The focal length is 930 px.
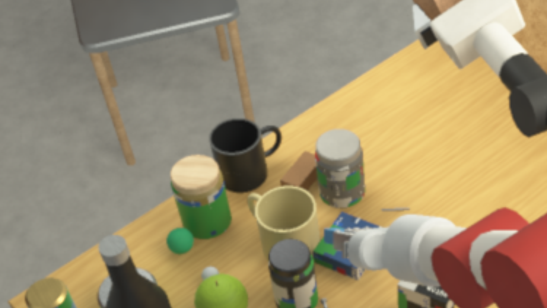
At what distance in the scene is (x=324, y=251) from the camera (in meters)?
1.334

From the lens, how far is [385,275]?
4.354ft

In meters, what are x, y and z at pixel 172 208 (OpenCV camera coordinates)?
(-0.156, 0.085, 1.469)

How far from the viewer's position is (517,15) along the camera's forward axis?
1117 mm

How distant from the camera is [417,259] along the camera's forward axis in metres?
0.902

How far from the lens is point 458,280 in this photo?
2.747ft

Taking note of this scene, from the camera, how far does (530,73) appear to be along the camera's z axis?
102.9cm

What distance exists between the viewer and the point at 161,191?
280.1 cm

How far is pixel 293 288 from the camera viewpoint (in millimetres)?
1240

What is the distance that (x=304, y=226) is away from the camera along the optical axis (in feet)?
4.263
